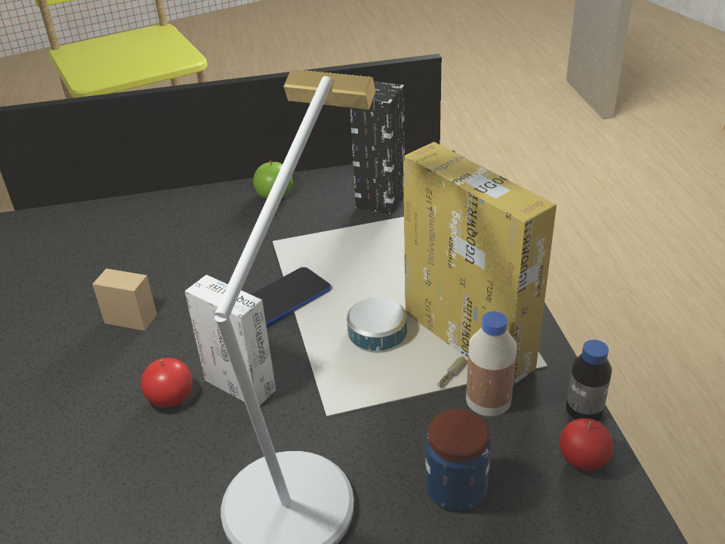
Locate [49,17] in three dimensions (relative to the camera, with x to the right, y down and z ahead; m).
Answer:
(-1.035, -0.842, 2.684)

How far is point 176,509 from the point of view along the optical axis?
945 millimetres

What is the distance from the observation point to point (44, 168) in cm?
158.3

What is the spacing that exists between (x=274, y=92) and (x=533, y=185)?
144.3 cm

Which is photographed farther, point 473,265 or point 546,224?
point 473,265

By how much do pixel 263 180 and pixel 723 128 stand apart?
227.4 cm

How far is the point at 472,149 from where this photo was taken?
3017mm

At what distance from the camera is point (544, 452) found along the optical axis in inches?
38.93

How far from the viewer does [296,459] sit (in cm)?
97.4

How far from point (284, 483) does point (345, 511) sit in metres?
0.080

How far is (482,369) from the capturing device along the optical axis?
99.2 cm

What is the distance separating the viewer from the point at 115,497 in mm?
962

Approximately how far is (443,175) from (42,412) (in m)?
0.610

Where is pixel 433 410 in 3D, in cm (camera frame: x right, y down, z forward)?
(9.2, 17.9, 104.9)

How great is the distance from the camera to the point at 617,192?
2.751 m

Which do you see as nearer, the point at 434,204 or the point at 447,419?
the point at 447,419

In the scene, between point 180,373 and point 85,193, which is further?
point 85,193
